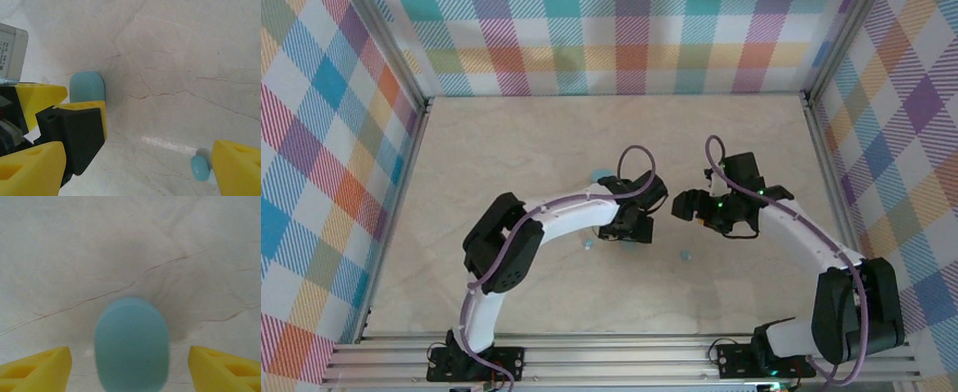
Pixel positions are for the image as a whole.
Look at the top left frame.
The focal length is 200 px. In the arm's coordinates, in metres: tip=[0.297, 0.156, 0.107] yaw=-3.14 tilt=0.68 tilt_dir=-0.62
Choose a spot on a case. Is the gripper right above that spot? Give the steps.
Case: at (86, 85)
Spot straight below the gripper: (196, 108)
Error right in the picture ≈ -0.119 m
Error up in the picture ≈ 0.014 m
Picture right, in the arm's axes = (cos(yaw), sin(yaw)) = (cos(-3.14), sin(-3.14)) = (-1.000, -0.002)
Picture up, in the arm's axes = (-sin(yaw), cos(yaw)) = (0.002, -1.000)
Move = error right * picture right + error up * picture up = -0.119 * (-1.000, -0.002) + 0.014 * (0.002, -1.000) = (0.119, -0.014) m
New position = tip + move = (0.297, 0.156) + (0.119, -0.014) = (0.416, 0.142) m
Length of the move = sqrt(0.119^2 + (-0.014)^2) = 0.120 m
Lined up (within 0.02 m)? 0.120 >= 0.02, so no
